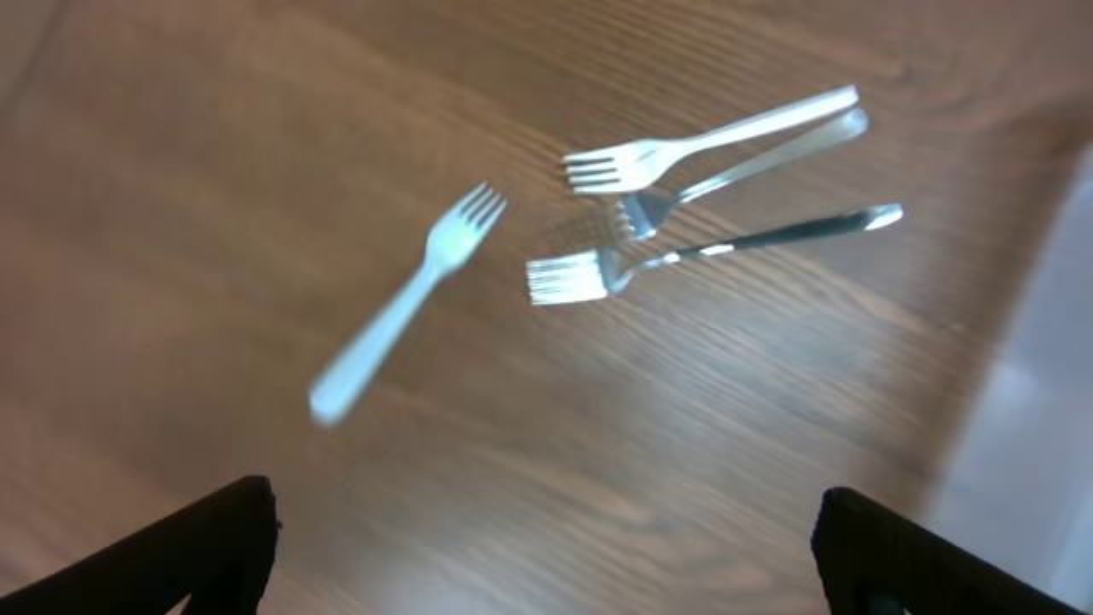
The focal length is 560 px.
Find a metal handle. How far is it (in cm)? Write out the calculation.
Position in the image: (844, 128)
Edge pixels: (691, 201), (867, 117)
Size in the image = sqrt((867 - 691)^2 + (201 - 117)^2) = 195 px
True size ≈ 10.8 cm
Depth = focal length * true size / size in the image = 560 * 10.8 / 195 = 31.0 cm
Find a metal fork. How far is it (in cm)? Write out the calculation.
Position in the image: (583, 275)
Edge pixels: (530, 287), (902, 214)
Size in the image = sqrt((902 - 530)^2 + (287 - 214)^2) = 379 px
True size ≈ 20.7 cm
Depth = focal length * true size / size in the image = 560 * 20.7 / 379 = 30.6 cm
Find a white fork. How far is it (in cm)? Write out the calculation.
Position in the image: (461, 229)
Edge pixels: (316, 420), (491, 189)
Size in the image = sqrt((491 - 316)^2 + (420 - 189)^2) = 290 px
True size ≈ 16.4 cm
Depth = focal length * true size / size in the image = 560 * 16.4 / 290 = 31.7 cm
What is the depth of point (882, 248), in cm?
30.0
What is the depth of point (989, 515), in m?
0.288
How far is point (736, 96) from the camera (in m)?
0.310
